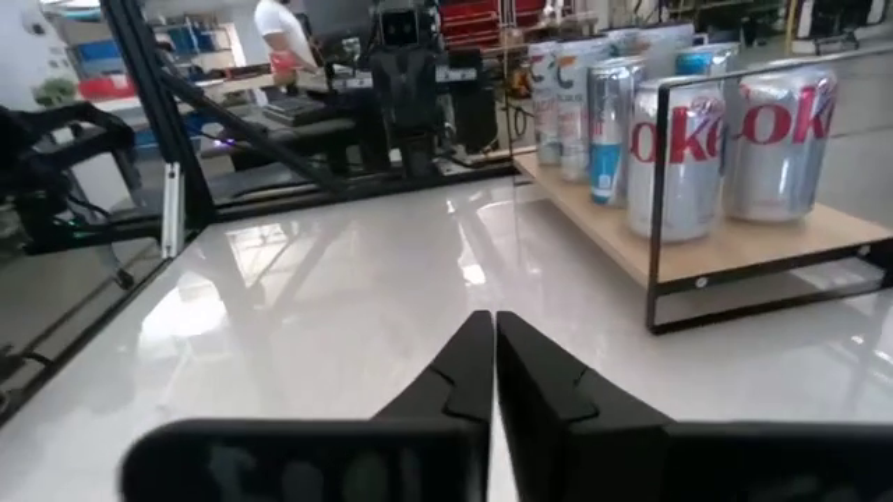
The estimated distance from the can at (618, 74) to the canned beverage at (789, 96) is 13.4 cm.
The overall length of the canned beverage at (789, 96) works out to 11.5 cm.
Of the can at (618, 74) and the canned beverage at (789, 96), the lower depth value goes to the canned beverage.
